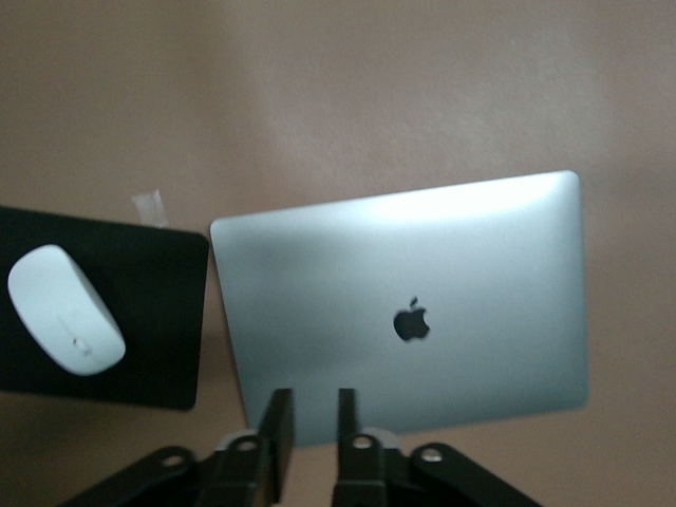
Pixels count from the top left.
Operator: Hey, which is nearer the camera, the point at [189, 461] or the point at [302, 235]?
Robot: The point at [189, 461] sits closer.
Operator: Please report the distance between the lens and the point at [383, 199]. Answer in cm.
Robot: That's 33.1 cm.
Operator: Tell me the distance from the viewpoint to the point at [127, 357]. Answer in cm.
Robot: 35.3 cm.
Operator: Is the gap between the camera and the point at [529, 229] smaller than 79 cm?
Robot: yes
Operator: How far off is the point at [289, 168] from whoever took this picture, in cm?
Robot: Approximately 33.1 cm.
